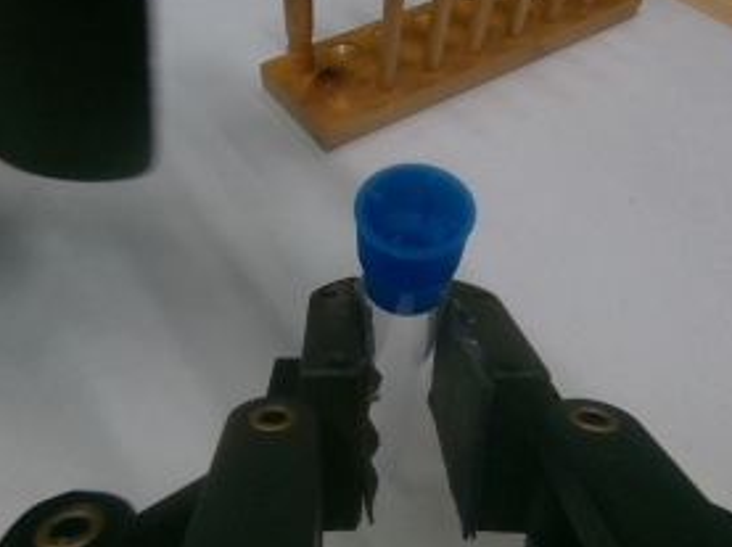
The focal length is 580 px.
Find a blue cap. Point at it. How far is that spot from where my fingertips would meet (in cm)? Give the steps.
Where the fingertips would meet: pixel (387, 342), depth ≈ 11.2 cm
Blue cap: pixel (416, 207), depth ≈ 7.4 cm
Ahead = object depth - fingertip depth = 7.4 - 11.2 = -3.8 cm
Right of the fingertips ≈ 0.1 cm
Down from the fingertips ≈ -2.0 cm
Distance = sqrt(ahead^2 + right^2 + down^2) = sqrt((-3.8)^2 + 0.1^2 + (-2.0)^2) = 4.3 cm
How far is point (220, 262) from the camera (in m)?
0.26
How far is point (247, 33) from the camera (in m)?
0.36
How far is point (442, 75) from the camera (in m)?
0.31
